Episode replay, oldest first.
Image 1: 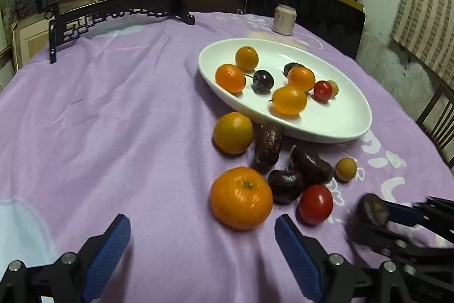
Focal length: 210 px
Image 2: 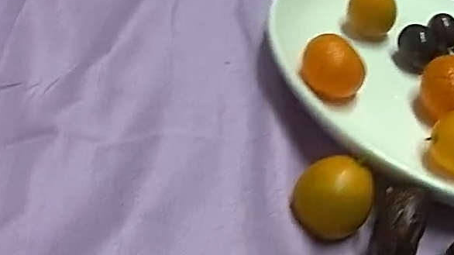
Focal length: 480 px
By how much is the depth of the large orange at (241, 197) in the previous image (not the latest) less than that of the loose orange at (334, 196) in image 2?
7.6 cm
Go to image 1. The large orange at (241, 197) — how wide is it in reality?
4.4 cm
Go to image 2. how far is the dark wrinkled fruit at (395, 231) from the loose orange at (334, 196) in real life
3.1 cm
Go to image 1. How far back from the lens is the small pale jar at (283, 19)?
47.2 cm
